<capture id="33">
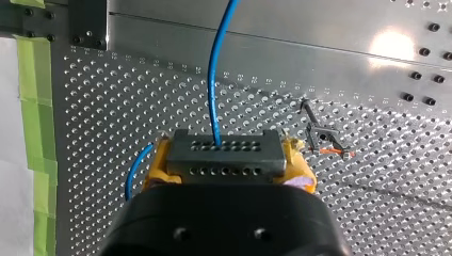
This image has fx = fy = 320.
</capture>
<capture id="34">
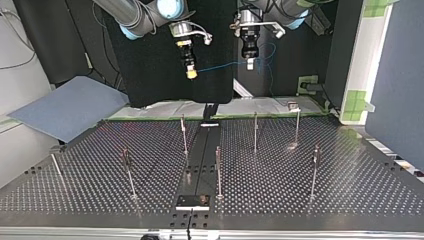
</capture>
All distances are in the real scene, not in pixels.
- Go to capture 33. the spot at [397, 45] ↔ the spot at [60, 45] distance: 45.8cm.
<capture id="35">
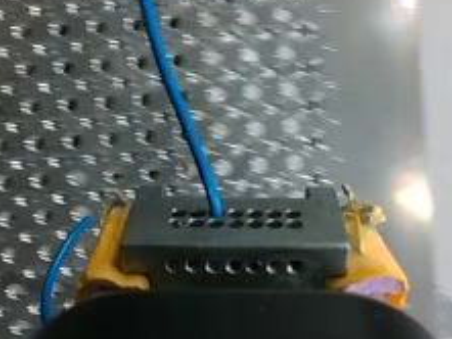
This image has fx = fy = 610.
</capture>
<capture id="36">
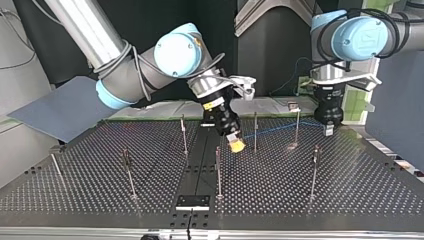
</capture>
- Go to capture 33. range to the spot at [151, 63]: 45.2cm.
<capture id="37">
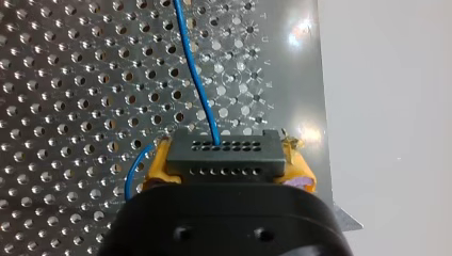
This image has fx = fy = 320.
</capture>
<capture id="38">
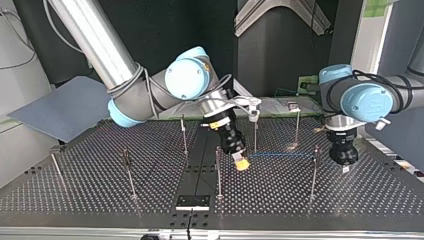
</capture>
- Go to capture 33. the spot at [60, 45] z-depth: 45.5cm.
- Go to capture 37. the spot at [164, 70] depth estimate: 28.0cm.
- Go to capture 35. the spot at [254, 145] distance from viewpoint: 33.6cm.
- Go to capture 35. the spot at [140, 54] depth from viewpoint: 33.4cm.
